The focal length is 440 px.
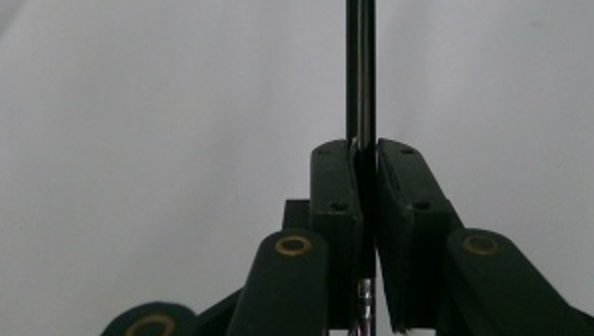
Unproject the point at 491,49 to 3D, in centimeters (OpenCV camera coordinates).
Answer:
(7.9, -4.8, 17.1)

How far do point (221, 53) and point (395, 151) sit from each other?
11.2 centimetres

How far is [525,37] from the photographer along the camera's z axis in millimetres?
171

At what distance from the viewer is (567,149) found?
16.1cm

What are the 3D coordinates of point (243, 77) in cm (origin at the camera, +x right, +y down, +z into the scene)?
(-2.2, -3.7, 17.8)

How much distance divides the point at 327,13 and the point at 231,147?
69mm

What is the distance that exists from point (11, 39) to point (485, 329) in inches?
8.39

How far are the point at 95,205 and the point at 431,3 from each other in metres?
0.158

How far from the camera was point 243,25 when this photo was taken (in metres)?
0.182

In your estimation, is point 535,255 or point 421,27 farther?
point 421,27

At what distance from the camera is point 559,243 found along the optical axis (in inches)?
6.12

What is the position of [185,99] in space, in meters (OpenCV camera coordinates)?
(-0.045, -0.028, 0.178)

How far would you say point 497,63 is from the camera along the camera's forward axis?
0.170 meters

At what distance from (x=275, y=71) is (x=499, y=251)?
12.9cm

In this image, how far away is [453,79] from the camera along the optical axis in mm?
170

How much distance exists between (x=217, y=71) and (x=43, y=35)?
0.258 ft

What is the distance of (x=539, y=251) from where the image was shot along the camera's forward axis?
15.6cm

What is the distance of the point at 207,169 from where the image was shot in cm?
17.2

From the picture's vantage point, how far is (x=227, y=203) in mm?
169

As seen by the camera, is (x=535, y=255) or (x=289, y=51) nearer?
(x=535, y=255)

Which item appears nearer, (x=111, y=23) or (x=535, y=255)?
(x=535, y=255)
